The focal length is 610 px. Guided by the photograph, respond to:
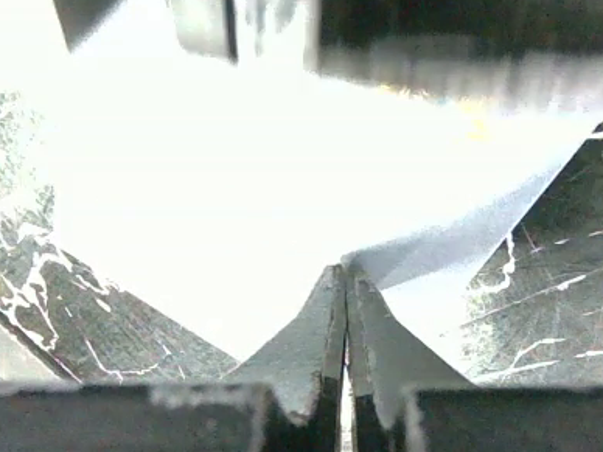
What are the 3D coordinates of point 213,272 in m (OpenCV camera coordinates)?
(-0.024, 0.013, 0.175)

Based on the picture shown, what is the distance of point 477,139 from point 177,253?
0.097 meters

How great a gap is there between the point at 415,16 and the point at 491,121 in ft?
0.232

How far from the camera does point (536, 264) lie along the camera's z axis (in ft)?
0.409

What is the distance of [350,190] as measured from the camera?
0.135 m

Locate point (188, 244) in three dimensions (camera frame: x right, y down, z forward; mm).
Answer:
(-31, 5, 173)

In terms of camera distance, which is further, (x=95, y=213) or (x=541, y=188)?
(x=95, y=213)

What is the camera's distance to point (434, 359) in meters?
0.089

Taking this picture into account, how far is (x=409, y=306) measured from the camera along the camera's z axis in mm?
148

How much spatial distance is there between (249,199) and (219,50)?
111 millimetres

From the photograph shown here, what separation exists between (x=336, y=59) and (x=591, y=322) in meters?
0.109

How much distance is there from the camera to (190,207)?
163mm

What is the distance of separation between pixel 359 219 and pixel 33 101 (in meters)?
0.098

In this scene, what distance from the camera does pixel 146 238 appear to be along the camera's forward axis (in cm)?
18.1

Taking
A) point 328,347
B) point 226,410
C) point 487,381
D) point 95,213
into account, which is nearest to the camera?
point 226,410

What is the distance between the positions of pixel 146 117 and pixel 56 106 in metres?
0.032

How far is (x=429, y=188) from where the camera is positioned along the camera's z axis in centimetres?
12.5

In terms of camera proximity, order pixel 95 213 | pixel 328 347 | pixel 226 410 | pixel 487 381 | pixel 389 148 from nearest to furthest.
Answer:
pixel 226 410 → pixel 328 347 → pixel 389 148 → pixel 487 381 → pixel 95 213

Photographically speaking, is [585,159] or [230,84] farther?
[230,84]

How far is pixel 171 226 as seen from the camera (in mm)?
171

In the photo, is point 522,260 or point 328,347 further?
point 522,260

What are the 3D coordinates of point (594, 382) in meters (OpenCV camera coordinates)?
(0.067, 0.036, 0.136)

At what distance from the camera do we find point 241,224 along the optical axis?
157 mm
